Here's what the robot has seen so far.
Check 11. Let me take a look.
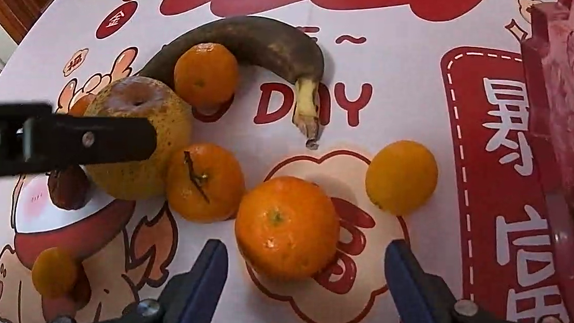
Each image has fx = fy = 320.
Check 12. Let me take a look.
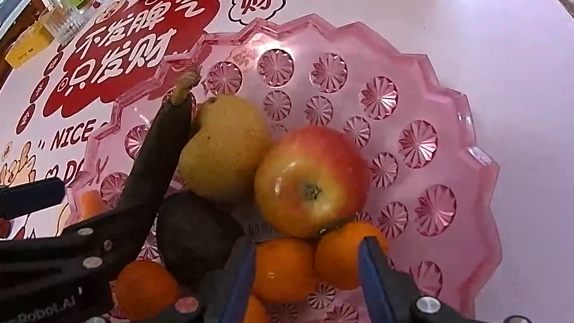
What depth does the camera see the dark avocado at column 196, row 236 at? 16.9 cm
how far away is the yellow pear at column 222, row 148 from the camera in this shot 18.0 cm
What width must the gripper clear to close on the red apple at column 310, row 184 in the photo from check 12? 6.3 cm
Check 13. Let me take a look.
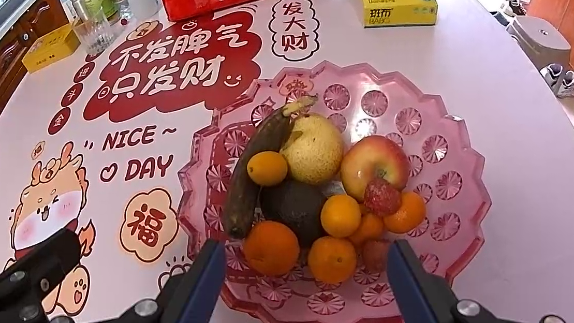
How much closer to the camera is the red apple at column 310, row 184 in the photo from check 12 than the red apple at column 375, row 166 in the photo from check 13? 10.9 cm
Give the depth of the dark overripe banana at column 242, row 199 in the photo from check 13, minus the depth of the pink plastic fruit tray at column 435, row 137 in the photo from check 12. 8.9 cm
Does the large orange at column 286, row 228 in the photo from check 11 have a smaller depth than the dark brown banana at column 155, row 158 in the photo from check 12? yes
